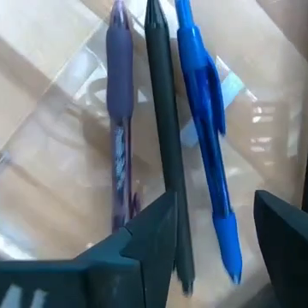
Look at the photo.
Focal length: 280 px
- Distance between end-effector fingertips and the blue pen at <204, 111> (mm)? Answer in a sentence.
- The distance from the fingertips to the blue pen at <204, 111> is 41 mm.
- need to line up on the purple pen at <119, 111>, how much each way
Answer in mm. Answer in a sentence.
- The lateral and vertical move bringing the gripper in line with the purple pen at <119, 111> is 43 mm to the left and 31 mm up.
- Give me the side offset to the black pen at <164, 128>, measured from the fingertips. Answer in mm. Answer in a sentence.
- The arm's lateral step to align the jaws with the black pen at <164, 128> is 23 mm to the left.
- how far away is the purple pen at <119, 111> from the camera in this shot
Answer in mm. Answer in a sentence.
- The range from the camera to the purple pen at <119, 111> is 122 mm.
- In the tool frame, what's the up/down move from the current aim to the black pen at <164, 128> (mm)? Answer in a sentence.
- Looking through the wrist camera, the vertical separation between the gripper's forward line and the black pen at <164, 128> is 23 mm up.
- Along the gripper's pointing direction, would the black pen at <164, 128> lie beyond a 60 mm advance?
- no
